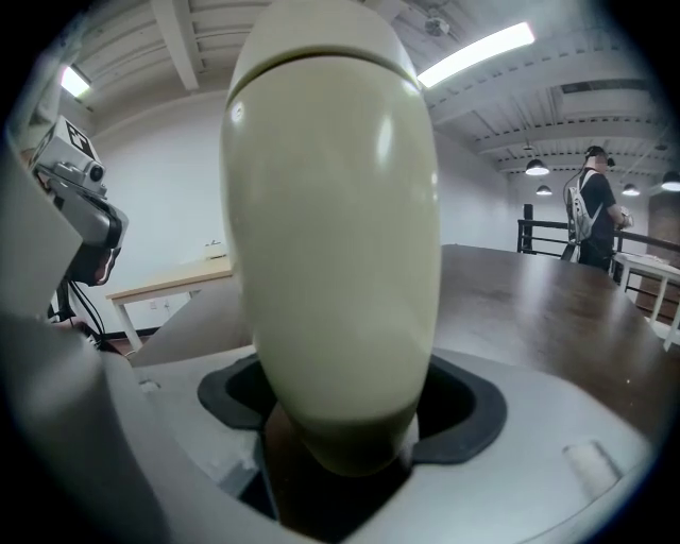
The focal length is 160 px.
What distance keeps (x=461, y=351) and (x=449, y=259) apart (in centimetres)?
45.1

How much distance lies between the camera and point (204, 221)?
1.25 m

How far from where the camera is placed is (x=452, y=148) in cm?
230.2

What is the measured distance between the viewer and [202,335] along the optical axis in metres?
0.17

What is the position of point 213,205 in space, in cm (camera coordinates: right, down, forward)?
(-130.5, -61.4, 125.8)

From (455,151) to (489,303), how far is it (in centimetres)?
371.6

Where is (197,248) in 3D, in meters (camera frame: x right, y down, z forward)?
(-1.492, -0.197, 1.268)

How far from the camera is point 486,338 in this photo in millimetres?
134

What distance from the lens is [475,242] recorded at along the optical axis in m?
3.07

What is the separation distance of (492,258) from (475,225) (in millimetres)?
3595

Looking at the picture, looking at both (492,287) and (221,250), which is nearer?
(492,287)

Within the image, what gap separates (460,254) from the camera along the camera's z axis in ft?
1.87

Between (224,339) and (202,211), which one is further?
(202,211)

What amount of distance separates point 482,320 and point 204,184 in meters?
2.07

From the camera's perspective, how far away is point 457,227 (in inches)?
106.35

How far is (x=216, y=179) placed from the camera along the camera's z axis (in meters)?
1.21

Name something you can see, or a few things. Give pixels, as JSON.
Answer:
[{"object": "rounded cream lid", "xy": [318, 37]}]

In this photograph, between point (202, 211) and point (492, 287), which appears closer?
point (492, 287)
